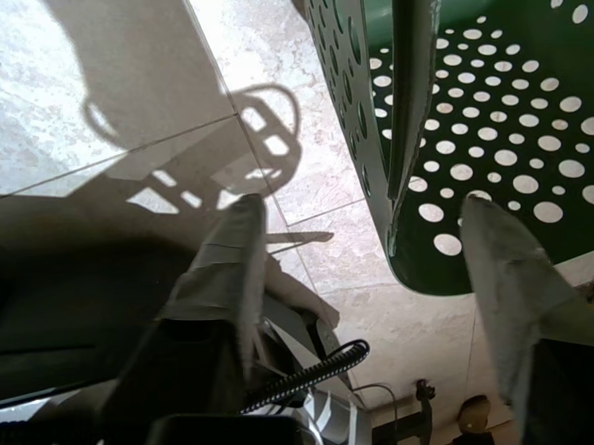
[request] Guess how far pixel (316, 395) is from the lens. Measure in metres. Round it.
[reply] 0.61 metres
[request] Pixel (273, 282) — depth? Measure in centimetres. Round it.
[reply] 78 centimetres
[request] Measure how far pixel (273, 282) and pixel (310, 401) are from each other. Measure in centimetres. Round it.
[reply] 24 centimetres
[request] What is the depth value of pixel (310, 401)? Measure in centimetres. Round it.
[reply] 60 centimetres
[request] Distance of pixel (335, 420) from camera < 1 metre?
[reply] yes
